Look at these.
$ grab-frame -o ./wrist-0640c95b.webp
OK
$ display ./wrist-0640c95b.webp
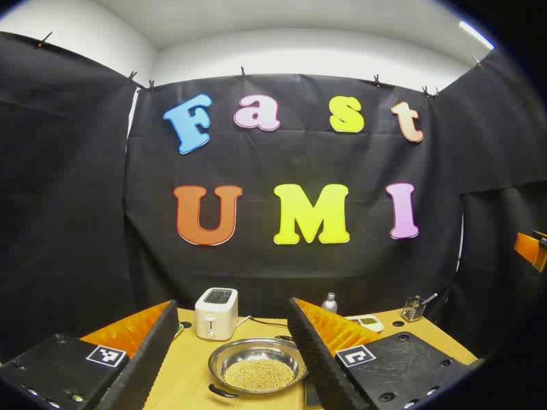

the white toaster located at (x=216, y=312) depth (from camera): 565 mm
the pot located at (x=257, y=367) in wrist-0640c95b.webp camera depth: 446 mm
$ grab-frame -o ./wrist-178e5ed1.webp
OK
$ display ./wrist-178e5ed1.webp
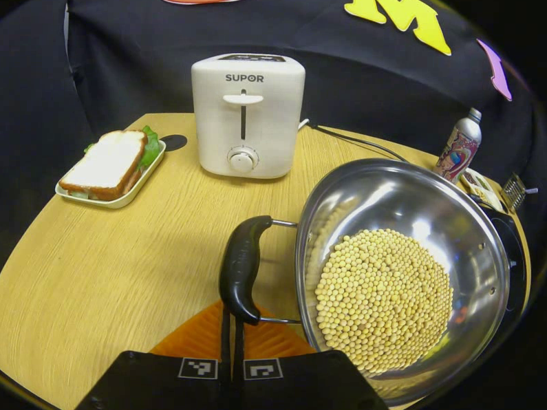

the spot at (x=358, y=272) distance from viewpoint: 180 mm
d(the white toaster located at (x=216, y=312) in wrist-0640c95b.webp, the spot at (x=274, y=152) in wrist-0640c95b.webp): 760 mm
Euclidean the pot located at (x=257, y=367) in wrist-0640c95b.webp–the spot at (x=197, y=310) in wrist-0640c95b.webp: 269 mm
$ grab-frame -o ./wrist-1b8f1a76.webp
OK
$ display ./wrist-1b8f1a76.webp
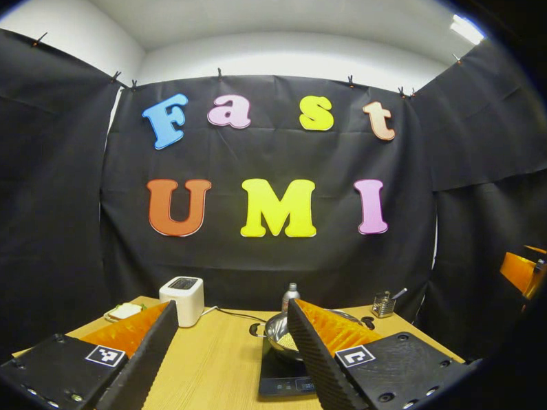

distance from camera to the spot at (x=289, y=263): 944 mm
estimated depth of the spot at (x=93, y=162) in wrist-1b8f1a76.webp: 755 mm
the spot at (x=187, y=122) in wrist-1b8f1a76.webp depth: 949 mm
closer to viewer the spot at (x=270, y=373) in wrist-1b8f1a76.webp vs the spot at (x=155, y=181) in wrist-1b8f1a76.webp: the spot at (x=270, y=373) in wrist-1b8f1a76.webp
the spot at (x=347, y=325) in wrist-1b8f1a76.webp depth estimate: 99 mm
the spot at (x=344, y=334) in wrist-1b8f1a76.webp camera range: 88 mm
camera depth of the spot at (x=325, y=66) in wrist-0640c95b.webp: 1098 mm
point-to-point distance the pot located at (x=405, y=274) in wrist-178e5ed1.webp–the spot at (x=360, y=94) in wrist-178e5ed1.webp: 461 mm
